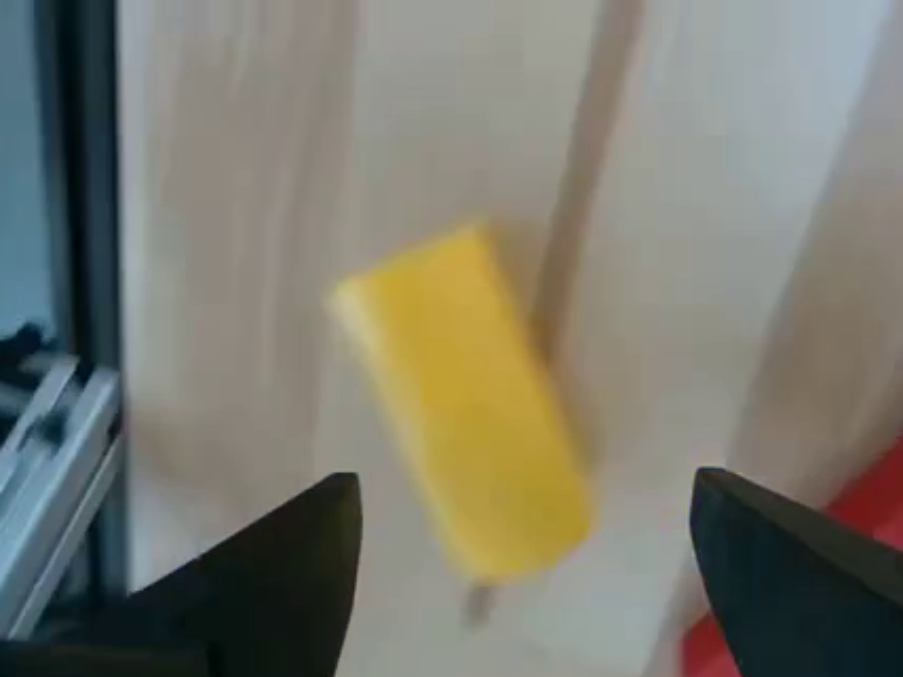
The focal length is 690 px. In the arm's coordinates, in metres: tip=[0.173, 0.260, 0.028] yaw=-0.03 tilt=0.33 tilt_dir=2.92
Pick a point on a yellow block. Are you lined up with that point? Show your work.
Yellow block: pixel (467, 401)
Going straight down, the gripper lands at: (561, 445)
Error right in the image ~ -0.017 m
Error up in the image ~ 0.009 m
Image right, in the arm's axes = (cos(yaw), sin(yaw)) = (cos(-0.03), sin(-0.03)) = (1.000, -0.030)
Image up, in the arm's axes = (-sin(yaw), cos(yaw)) = (0.030, 1.000)
Move = error right * image right + error up * image up = -0.017 * (1.000, -0.030) + 0.009 * (0.030, 1.000) = (-0.017, 0.010) m
Goal = tip + move = (0.173, 0.260) + (-0.017, 0.010) = (0.156, 0.270) m
Distance to move = sqrt((-0.017)**2 + 0.010**2) = 0.01972 m
Lined up (within 0.02 m)? 0.01972 < 0.02, so yes
